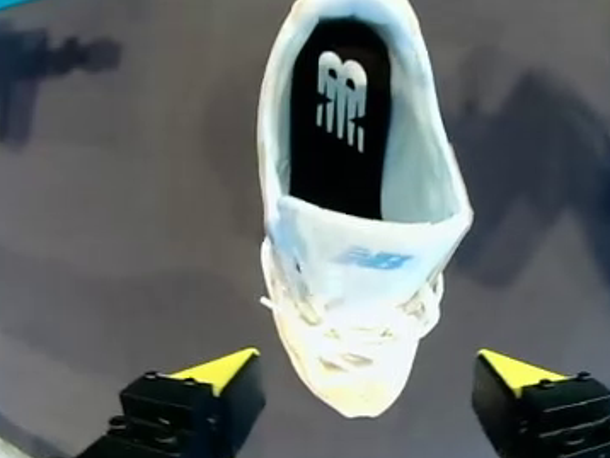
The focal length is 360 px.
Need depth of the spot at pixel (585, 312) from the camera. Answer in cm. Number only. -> 26.7
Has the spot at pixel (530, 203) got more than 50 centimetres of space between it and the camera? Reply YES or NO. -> NO.
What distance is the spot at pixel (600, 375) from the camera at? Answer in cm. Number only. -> 28.5
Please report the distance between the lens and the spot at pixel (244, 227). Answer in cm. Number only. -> 26.6
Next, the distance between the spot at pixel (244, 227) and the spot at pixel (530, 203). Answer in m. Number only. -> 0.227
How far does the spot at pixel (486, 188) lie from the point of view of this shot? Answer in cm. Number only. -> 24.7
